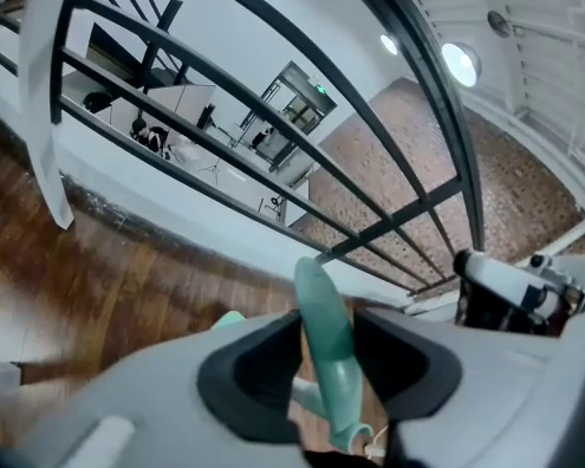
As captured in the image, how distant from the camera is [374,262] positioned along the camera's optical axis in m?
2.32

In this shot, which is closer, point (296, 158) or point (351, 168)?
point (351, 168)

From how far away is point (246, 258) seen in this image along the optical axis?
0.79 meters

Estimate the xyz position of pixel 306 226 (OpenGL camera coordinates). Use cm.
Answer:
(29.8, 16.2, -373.2)

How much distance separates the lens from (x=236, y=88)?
317 mm

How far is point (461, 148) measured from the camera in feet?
1.16

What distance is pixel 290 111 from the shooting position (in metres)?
4.23

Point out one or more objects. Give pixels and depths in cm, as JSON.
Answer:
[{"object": "railing", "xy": [437, 99], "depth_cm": 27.1}]

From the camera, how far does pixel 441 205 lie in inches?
69.79

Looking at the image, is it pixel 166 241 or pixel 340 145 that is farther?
pixel 340 145

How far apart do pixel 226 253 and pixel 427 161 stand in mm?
2839

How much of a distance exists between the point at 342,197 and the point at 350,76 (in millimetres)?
3110

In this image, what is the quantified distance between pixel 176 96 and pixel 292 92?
276.9cm

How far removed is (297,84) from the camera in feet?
12.00

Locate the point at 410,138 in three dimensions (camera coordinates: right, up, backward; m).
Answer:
(1.976, 1.635, -2.369)

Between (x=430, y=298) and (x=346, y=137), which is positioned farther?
(x=346, y=137)

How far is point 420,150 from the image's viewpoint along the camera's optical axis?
217.9 cm

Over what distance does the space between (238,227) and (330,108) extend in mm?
4956
